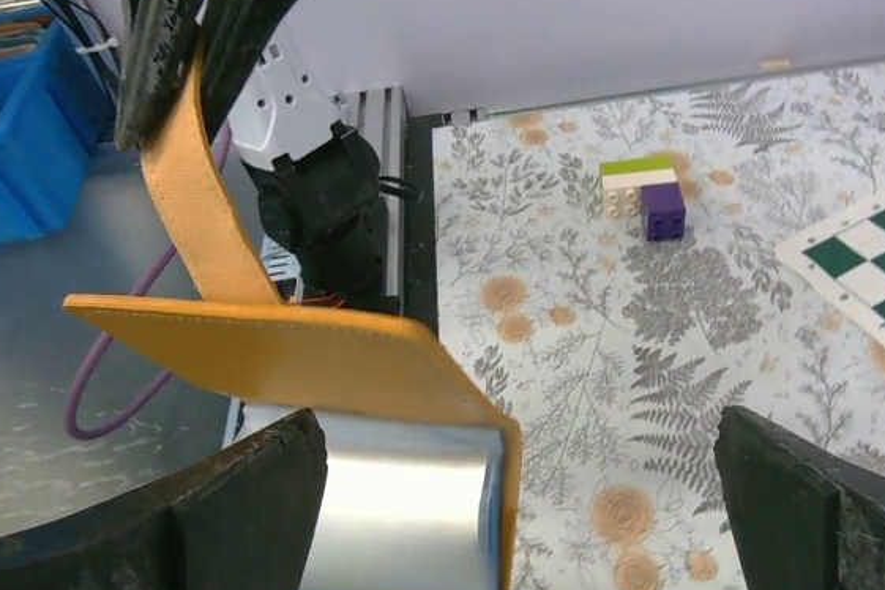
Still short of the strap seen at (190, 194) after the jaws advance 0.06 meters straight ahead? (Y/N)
N.
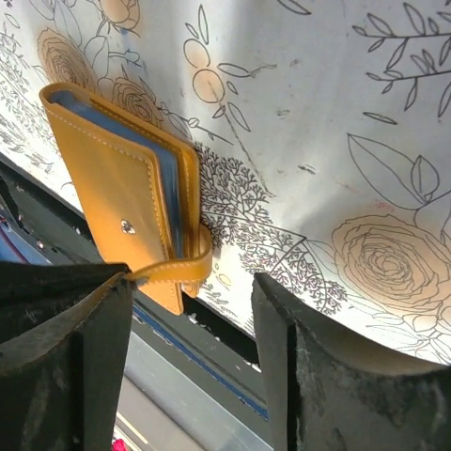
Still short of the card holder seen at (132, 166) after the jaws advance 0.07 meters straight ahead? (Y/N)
N.
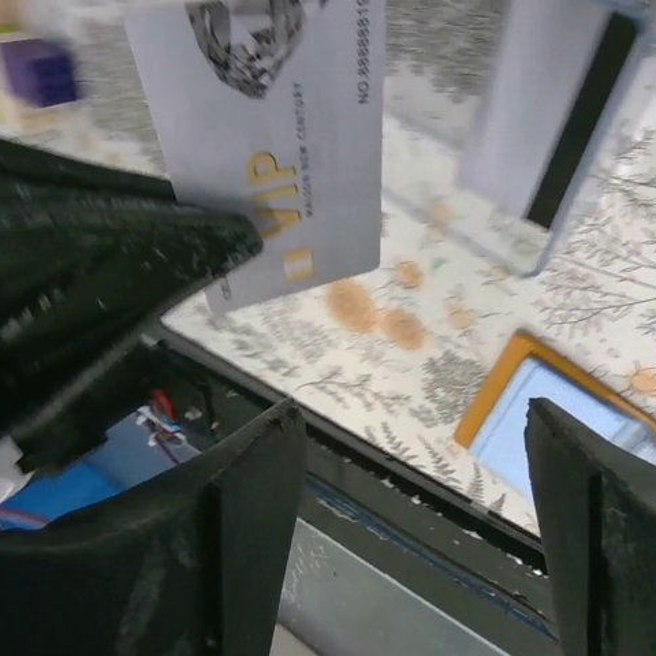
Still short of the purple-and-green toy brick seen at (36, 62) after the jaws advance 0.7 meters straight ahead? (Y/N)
N.
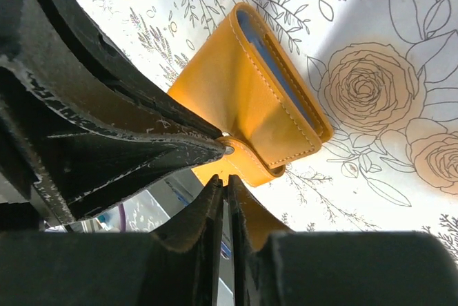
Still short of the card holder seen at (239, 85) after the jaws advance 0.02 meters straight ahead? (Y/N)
Y.
